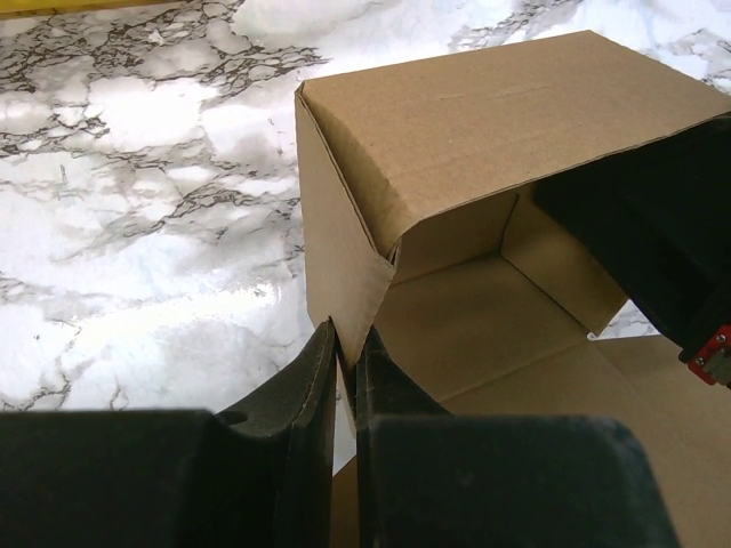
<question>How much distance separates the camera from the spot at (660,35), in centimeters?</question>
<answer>28.2 cm</answer>
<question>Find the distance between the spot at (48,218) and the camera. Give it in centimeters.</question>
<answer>22.4 cm</answer>
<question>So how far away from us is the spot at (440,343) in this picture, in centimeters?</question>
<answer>20.1 cm</answer>
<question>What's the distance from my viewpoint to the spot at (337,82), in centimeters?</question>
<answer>11.7 cm</answer>
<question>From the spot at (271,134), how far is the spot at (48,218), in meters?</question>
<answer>0.121 m</answer>
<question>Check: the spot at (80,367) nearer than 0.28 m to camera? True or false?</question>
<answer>true</answer>
